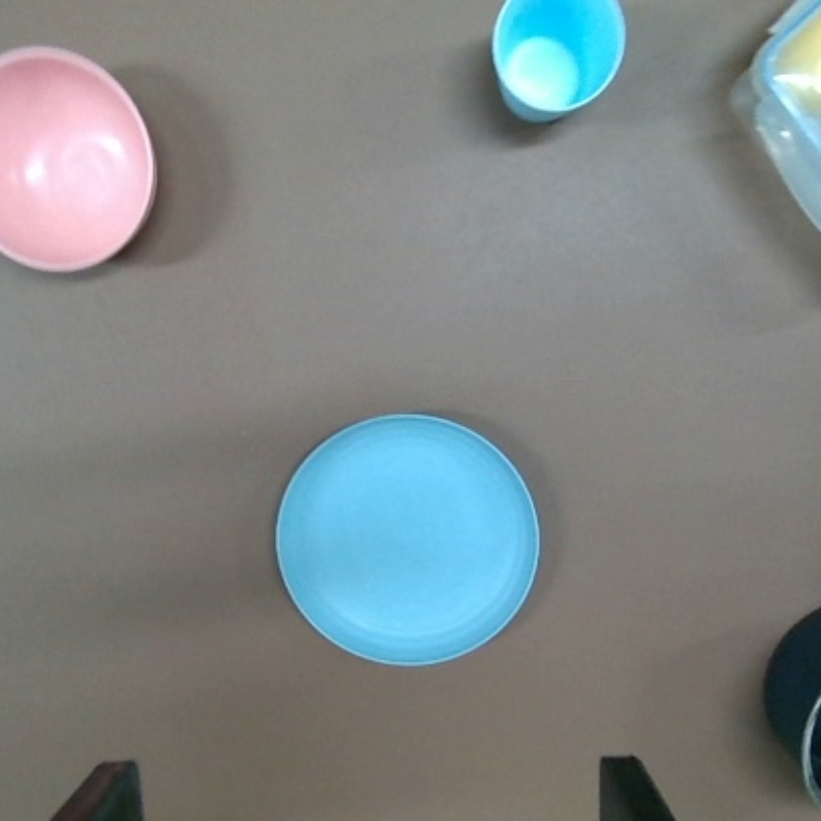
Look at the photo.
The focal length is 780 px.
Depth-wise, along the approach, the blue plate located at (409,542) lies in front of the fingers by 44.8 centimeters.
